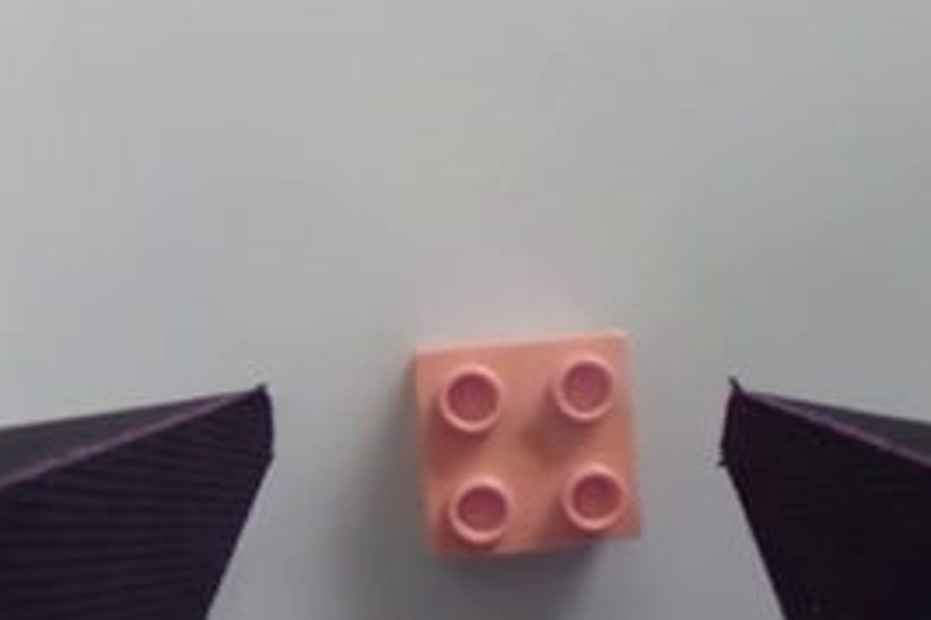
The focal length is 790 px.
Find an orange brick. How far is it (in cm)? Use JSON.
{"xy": [530, 446], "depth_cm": 10.8}
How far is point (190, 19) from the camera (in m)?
0.14
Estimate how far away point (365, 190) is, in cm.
13.5
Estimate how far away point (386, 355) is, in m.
0.13
